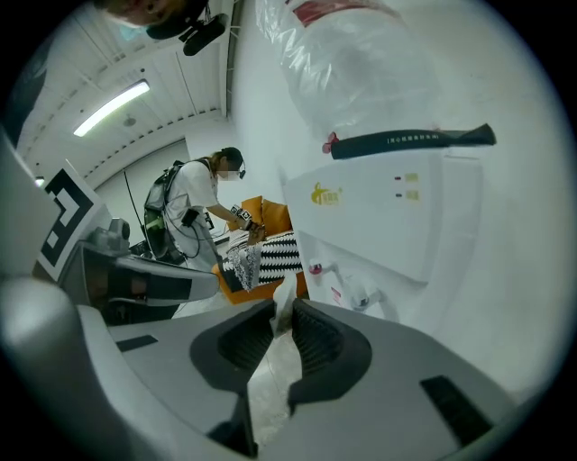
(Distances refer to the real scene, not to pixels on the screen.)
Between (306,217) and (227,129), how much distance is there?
307.8 centimetres

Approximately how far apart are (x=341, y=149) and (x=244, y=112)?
192.2 cm

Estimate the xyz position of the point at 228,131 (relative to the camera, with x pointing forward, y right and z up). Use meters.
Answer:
(2.220, -1.148, 1.989)

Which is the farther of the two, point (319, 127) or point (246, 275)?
point (246, 275)

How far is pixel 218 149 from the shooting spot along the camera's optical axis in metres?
2.244

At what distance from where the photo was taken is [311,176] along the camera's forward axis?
17.5cm

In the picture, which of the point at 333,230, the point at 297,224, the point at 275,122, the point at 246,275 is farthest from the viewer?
the point at 275,122

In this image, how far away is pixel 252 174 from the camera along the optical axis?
2.049m

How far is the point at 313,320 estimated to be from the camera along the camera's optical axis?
2.98 inches

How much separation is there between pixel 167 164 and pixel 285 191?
3.373m

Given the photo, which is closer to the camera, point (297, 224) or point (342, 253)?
point (342, 253)

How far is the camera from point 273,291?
0.711 m

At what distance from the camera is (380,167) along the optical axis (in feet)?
0.287

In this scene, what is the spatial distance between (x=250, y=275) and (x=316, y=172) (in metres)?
0.608

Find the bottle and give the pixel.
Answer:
[361, 72]

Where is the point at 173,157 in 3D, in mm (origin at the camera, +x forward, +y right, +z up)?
(2131, -2345, 1561)

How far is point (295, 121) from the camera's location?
2.115 feet

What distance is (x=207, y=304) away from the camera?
116.8 cm
